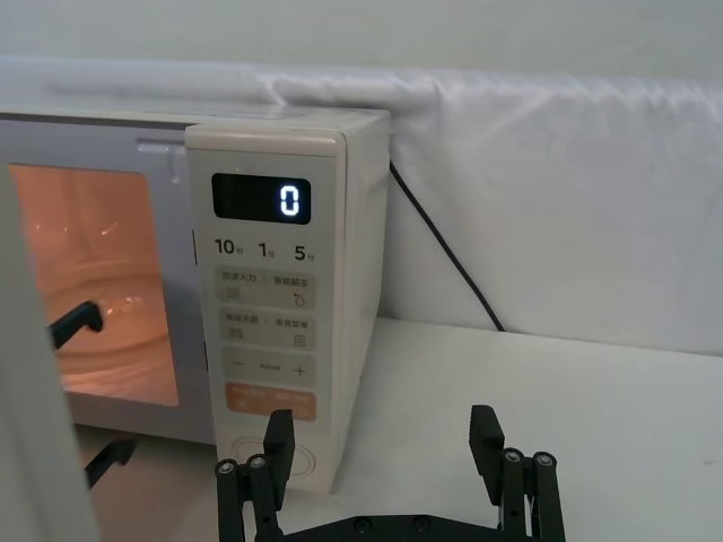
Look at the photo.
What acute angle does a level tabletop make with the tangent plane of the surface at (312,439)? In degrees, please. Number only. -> 90
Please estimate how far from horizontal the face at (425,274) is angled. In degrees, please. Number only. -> 86
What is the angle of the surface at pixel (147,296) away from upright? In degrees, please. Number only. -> 89
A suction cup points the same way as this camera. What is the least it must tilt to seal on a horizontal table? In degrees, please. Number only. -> 67
